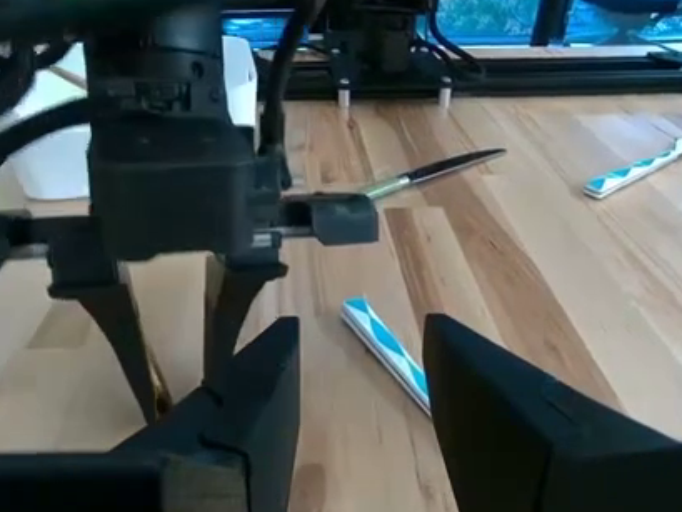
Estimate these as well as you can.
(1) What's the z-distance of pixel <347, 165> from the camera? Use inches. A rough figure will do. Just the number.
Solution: 18
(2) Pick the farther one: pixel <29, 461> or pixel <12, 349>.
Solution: pixel <12, 349>
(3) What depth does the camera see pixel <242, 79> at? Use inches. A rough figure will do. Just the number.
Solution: 16
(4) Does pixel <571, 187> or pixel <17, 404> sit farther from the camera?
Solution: pixel <571, 187>
